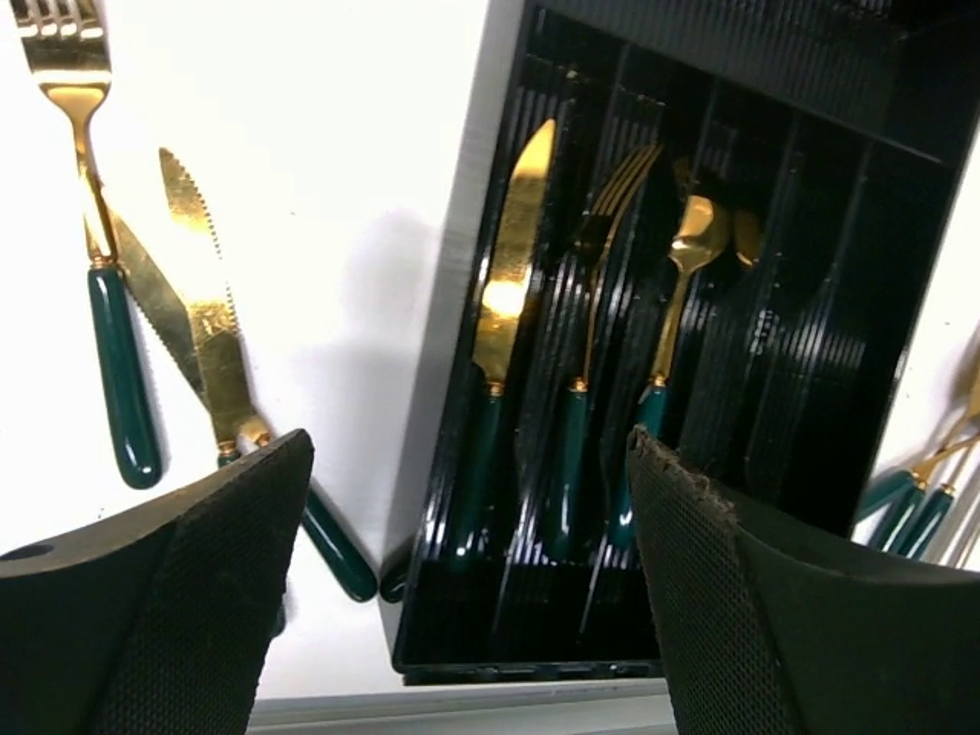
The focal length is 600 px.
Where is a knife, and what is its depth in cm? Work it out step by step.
Pixel: (509, 276)
Opposite edges: (451, 568), (536, 132)
Size in pixels = sqrt((536 - 451)^2 + (568 - 132)^2) = 444 px
Physical size ≈ 18.8 cm
Depth = focal length * physical size / size in pixels = 600 * 18.8 / 444 = 25.4 cm
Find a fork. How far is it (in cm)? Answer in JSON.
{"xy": [63, 34], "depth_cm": 19.6}
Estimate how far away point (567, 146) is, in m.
0.252
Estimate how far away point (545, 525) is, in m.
0.276
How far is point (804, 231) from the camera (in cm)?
29.1
